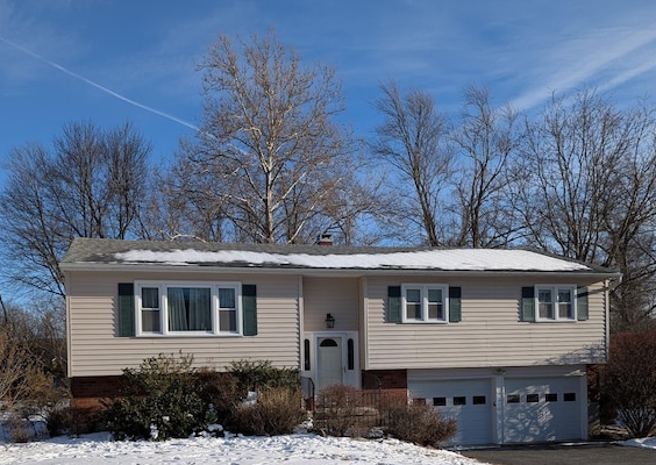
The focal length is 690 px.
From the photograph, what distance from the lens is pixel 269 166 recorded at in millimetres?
28963

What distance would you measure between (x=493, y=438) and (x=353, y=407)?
24.5 ft

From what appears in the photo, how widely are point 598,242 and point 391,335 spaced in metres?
17.3

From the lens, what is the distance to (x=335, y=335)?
18801mm

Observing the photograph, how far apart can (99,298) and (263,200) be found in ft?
45.8

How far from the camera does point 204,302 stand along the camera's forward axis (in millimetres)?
17214

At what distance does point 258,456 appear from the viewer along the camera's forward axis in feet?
37.5

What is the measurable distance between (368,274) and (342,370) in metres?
2.77

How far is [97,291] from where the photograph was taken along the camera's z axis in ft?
53.8

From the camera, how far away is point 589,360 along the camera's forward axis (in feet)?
66.9

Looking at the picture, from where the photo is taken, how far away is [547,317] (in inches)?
792

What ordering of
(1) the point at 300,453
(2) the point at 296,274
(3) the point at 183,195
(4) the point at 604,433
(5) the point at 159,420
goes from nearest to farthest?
(1) the point at 300,453, (5) the point at 159,420, (2) the point at 296,274, (4) the point at 604,433, (3) the point at 183,195

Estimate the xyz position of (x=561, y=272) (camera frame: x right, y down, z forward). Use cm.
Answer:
(675, 116, 1980)

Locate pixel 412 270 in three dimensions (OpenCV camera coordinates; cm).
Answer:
(228, 102, 1856)

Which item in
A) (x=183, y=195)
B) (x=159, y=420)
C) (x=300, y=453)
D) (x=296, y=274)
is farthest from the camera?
(x=183, y=195)

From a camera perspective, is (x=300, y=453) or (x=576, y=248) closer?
(x=300, y=453)

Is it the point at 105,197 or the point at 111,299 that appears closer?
the point at 111,299

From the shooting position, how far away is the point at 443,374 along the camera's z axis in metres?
19.8

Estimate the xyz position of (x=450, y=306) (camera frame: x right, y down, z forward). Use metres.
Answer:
(3.43, 2.07, 19.17)

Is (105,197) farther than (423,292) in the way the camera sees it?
Yes

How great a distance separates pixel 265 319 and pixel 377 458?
688 cm

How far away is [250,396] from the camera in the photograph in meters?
15.7

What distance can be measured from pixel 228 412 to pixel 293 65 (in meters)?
18.0
